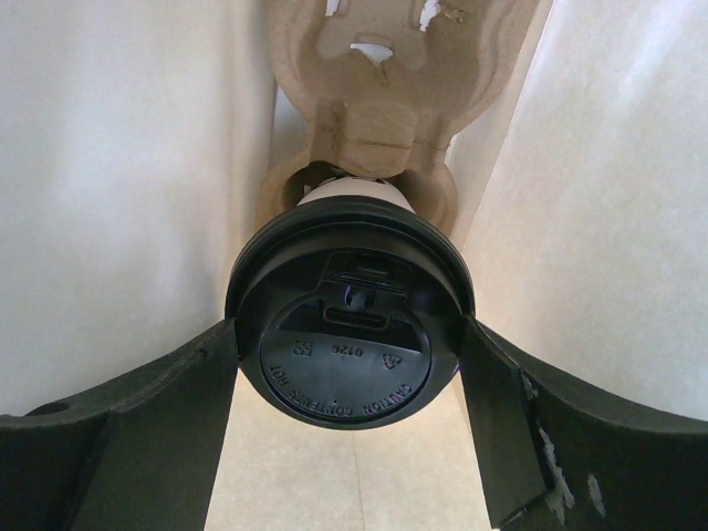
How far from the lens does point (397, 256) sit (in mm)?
130

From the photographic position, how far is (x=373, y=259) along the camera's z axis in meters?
0.132

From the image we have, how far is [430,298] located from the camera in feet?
0.437

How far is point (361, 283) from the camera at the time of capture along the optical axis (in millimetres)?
132

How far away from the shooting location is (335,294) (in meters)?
0.132

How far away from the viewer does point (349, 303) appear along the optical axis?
13.2 cm

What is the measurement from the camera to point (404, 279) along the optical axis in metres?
0.132
